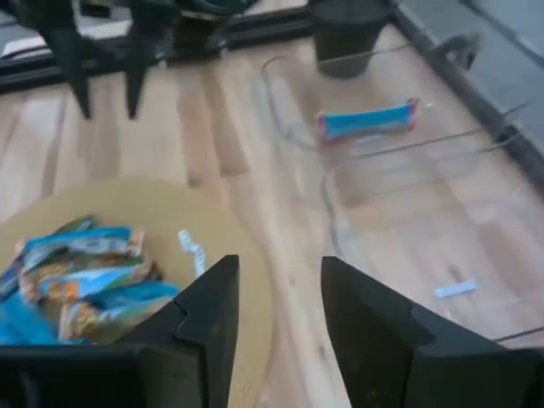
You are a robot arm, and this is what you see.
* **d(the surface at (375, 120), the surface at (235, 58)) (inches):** 11.2
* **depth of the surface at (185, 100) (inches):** 22.5
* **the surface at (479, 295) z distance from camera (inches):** 14.8
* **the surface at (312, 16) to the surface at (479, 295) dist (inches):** 16.6
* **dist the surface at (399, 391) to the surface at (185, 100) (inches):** 22.3
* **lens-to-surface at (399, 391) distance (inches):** 2.6
